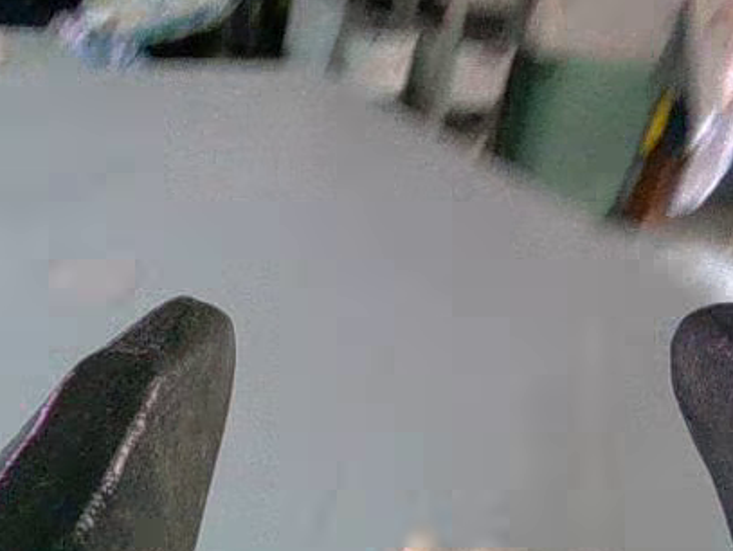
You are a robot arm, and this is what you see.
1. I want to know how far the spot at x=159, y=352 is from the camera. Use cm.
7.2 centimeters
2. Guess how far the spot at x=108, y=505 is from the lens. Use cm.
6.5 centimeters
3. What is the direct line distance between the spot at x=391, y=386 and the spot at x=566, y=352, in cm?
11.3 centimeters
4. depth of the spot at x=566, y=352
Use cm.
40.7 centimeters
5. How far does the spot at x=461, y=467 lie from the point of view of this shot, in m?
0.312 meters
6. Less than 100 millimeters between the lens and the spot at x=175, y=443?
yes
